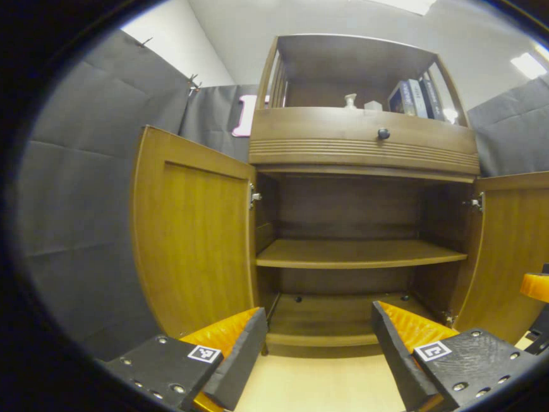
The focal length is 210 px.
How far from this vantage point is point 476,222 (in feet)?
1.052

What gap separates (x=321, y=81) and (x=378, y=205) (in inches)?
28.24

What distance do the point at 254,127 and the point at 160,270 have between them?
0.403 m

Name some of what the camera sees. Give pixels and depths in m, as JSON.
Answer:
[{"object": "small bottle", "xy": [349, 100], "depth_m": 0.649}, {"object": "wooden shoe cabinet", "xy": [363, 148], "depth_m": 0.398}]

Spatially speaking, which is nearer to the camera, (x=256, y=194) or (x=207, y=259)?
(x=207, y=259)

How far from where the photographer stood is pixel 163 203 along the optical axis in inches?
8.28

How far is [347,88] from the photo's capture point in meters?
0.769

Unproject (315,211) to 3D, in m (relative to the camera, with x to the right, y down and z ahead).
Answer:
(0.169, 0.025, 0.820)

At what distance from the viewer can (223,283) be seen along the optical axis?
1.126 feet

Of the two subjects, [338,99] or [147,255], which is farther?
[338,99]

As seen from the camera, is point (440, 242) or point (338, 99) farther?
point (338, 99)

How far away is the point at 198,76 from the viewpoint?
1163 millimetres

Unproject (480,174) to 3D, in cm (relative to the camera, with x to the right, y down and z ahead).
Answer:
(52.2, -9.9, 31.0)

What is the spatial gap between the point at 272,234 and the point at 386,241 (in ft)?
1.428

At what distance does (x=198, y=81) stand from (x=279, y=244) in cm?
144.2

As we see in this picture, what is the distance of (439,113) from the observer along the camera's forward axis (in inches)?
17.38

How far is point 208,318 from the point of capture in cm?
27.6

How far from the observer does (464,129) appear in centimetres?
32.0
